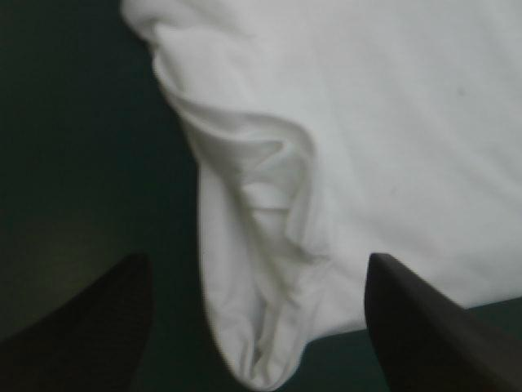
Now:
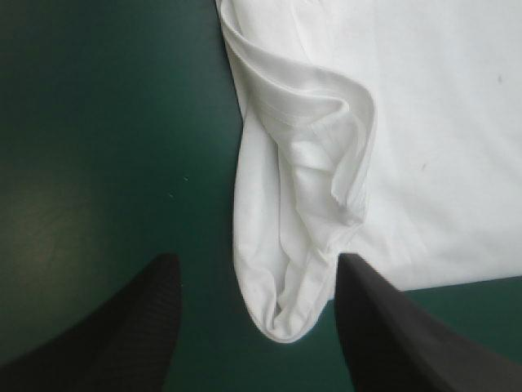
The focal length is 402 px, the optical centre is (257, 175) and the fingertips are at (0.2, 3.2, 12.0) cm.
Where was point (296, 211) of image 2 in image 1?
[264, 251]
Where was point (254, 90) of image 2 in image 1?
[199, 138]
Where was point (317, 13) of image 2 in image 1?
[250, 55]
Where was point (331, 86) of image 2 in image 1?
[268, 127]
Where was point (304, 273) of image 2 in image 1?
[279, 317]
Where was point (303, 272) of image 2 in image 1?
[278, 315]
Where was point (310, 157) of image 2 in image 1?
[264, 197]
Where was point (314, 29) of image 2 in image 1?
[249, 72]
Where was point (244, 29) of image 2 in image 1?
[179, 82]
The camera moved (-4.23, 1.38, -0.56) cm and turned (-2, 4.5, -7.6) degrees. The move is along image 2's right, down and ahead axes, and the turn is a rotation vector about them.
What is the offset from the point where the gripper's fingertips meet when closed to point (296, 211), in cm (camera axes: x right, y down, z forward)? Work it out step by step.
Same point in image 1: (264, 251)
Lens distortion: small
With the camera's turn undone = (264, 251) rotated by (2, -4.5, 7.6) degrees = (223, 235)
Parallax in x = 223 - 296 = -73 px
Pixels from centre = 223 - 257 = -34 px
Depth = (focal length * move right - pixels from centre * move ahead) / parallax = (402 * (-4.23) - (-34) * (-0.56)) / (-73) = (-1700.46 - 19.04) / (-73) = -1719.5 / (-73) = 23.6 cm
Right of the camera = (x - centre x) * depth / focal length = (296 - 257) * 23.6 / 402 = 2.3 cm
Down from the camera = (y - centre y) * depth / focal length = (211 - 175) * 23.6 / 402 = 2.1 cm
From the fingertips = (right, down, depth) - fingertips = (2.3, 2.1, 23.6) - (0.2, 3.2, 12.0) = (2.1, -1.1, 11.6) cm
Would the fingertips close on that exact spot? no
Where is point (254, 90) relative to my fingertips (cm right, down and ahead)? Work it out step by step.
Same point in image 1: (199, 138)
Lens distortion: small
With the camera's turn undone = (199, 138) rotated by (2, -4.5, 7.6) degrees = (173, 114)
Parallax in x = 173 - 254 = -81 px
Pixels from centre = 173 - 257 = -84 px
Depth = (focal length * move right - pixels from centre * move ahead) / parallax = (402 * (-4.23) - (-84) * (-0.56)) / (-81) = (-1700.46 - 47.04) / (-81) = -1747.5 / (-81) = 21.6 cm
Right of the camera = (x - centre x) * depth / focal length = (254 - 257) * 21.6 / 402 = -0.2 cm
Down from the camera = (y - centre y) * depth / focal length = (90 - 175) * 21.6 / 402 = -4.6 cm
From the fingertips = (right, down, depth) - fingertips = (-0.2, -4.6, 21.6) - (0.2, 3.2, 12.0) = (-0.4, -7.8, 9.6) cm
Would the fingertips close on that exact spot? no
